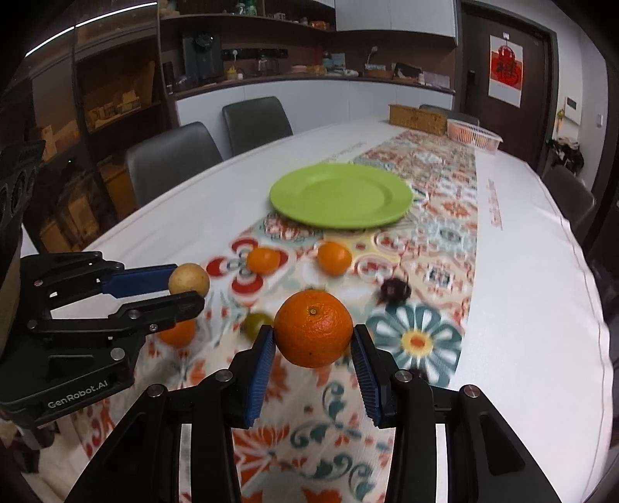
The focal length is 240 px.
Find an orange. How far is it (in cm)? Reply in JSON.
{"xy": [312, 325], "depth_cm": 10.4}
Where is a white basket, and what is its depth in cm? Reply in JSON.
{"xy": [467, 133], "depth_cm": 69.8}
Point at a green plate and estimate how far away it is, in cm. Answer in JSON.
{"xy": [332, 196], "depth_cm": 36.3}
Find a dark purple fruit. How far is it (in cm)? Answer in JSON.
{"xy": [394, 290], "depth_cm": 20.3}
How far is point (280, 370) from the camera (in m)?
0.174
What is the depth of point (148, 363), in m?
0.172
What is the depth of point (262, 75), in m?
1.268
